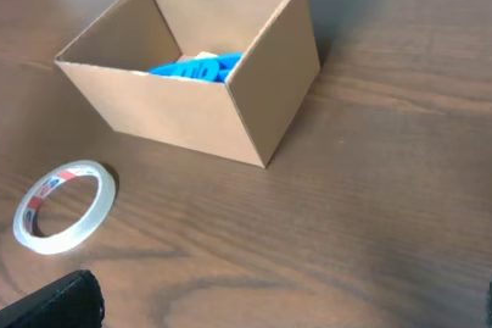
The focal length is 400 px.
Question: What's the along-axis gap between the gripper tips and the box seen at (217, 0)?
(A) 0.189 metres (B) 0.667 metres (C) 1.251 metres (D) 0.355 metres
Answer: D

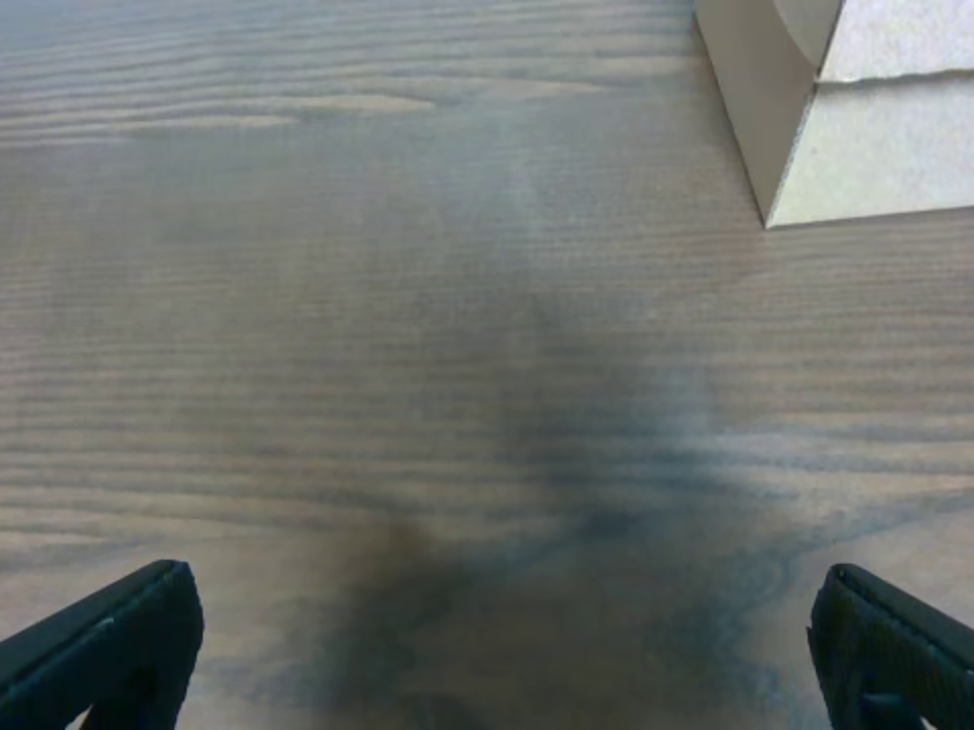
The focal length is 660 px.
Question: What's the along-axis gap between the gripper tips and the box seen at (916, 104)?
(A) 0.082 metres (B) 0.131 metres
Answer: B

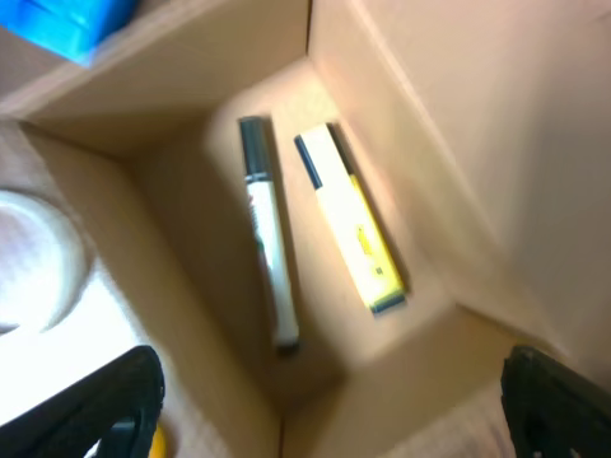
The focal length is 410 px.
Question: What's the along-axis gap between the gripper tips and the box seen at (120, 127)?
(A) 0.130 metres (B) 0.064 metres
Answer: A

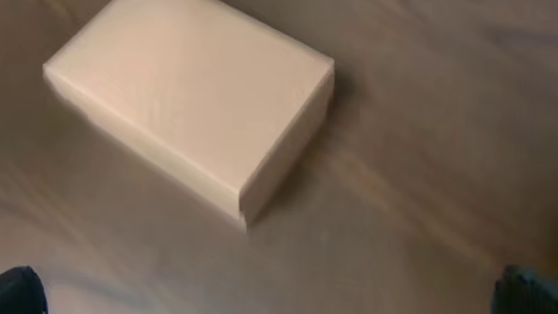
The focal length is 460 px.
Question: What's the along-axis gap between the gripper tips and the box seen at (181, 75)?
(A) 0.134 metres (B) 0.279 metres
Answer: B

